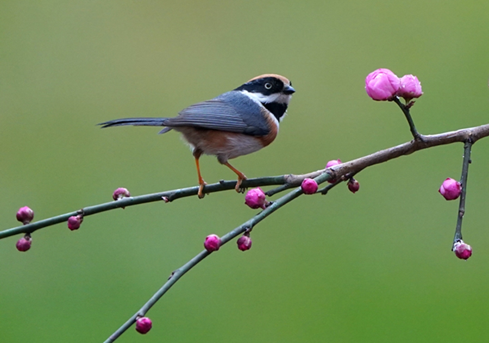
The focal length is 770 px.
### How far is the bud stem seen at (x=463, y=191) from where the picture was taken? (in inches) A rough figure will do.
Approx. 14 in

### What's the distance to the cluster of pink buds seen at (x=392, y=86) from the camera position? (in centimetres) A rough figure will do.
Approx. 35 cm

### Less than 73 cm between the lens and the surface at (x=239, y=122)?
Yes

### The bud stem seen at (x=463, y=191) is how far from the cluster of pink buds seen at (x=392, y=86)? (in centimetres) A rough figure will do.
Approx. 6 cm

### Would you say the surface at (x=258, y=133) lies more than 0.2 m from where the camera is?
Yes

